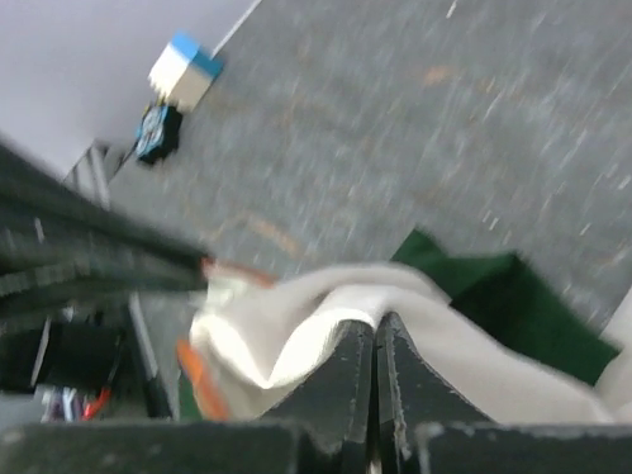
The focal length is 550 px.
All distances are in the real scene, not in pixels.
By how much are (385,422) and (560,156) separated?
0.28 m

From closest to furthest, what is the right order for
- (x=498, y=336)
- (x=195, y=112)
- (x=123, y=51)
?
(x=498, y=336), (x=195, y=112), (x=123, y=51)

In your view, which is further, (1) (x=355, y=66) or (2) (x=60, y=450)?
(1) (x=355, y=66)

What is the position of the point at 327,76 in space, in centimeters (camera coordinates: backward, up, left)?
(-47.7, 13.7, -1.1)

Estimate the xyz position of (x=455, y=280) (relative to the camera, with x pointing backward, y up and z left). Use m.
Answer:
(-0.310, -0.025, -0.081)

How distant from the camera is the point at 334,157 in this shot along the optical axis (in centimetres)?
43.6

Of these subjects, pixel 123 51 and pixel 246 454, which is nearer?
pixel 246 454

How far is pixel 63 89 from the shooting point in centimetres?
67.1

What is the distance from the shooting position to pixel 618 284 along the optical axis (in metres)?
0.27

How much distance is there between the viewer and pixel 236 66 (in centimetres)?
57.7

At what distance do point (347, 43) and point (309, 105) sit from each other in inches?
2.44

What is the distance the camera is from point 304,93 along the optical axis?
1.609 ft

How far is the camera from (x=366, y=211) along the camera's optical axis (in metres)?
0.40

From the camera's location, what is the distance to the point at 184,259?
0.19m

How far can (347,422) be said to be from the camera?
0.248 feet

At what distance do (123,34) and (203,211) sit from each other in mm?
264

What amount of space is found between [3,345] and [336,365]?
39.5 centimetres

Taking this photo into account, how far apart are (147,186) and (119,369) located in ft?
0.65

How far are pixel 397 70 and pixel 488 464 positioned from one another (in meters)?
0.42

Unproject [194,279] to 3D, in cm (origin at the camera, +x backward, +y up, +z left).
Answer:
(-18.8, -1.4, 4.0)

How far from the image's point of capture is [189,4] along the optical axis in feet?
2.15

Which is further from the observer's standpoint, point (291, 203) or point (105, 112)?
point (105, 112)

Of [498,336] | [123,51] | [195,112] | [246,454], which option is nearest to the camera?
[246,454]
